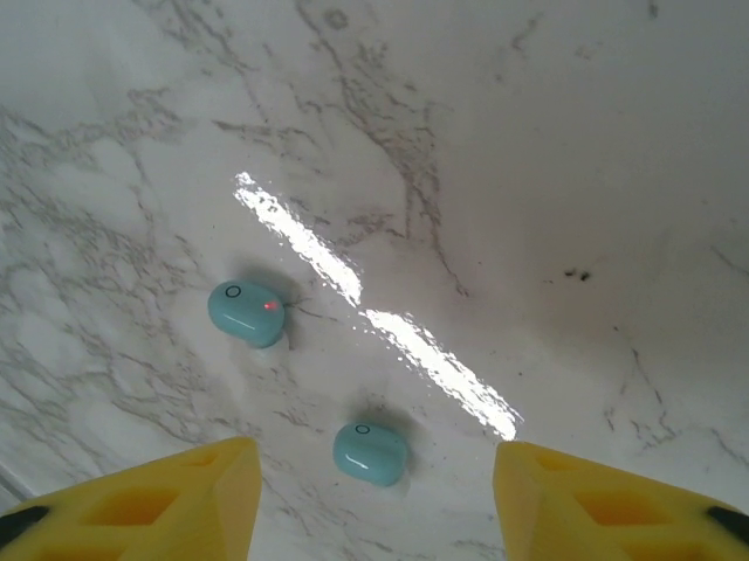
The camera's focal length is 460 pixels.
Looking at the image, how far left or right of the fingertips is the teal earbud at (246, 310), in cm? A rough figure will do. Left: 4 cm
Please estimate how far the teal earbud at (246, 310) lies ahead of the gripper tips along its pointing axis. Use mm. 39 mm
